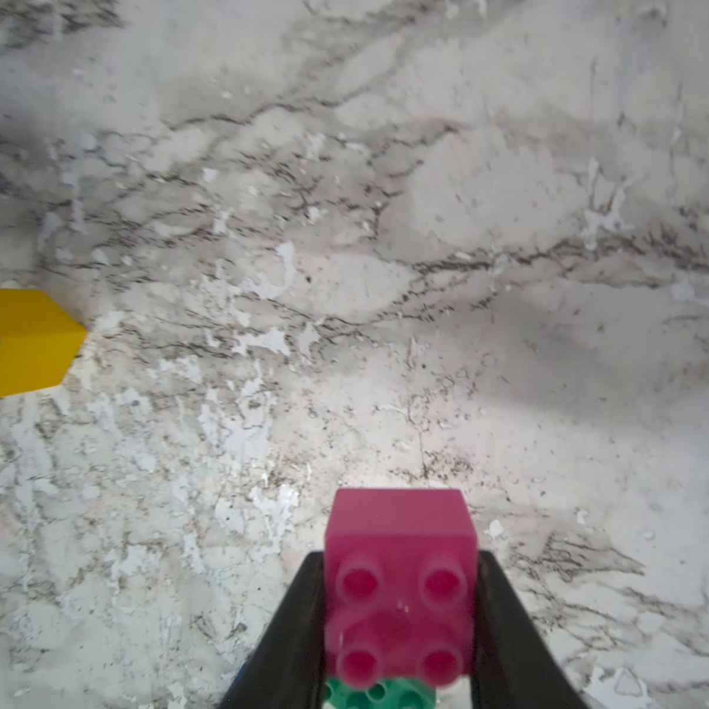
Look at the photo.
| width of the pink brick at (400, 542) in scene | 31 millimetres |
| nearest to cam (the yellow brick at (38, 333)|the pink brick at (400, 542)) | The pink brick |
